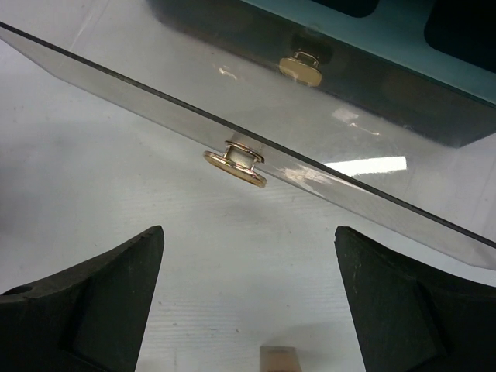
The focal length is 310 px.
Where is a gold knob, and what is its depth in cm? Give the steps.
Location: (238, 160)
Edges: (231, 174), (246, 146)
Size in the image = √((246 − 231)² + (174 − 146)²) = 32 px
Actual size ≈ 1.9 cm
Depth = focal length × actual size / size in the image = 310 × 1.9 / 32 = 18.4 cm
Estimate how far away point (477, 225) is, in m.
0.283
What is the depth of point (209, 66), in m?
0.314
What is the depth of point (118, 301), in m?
0.099
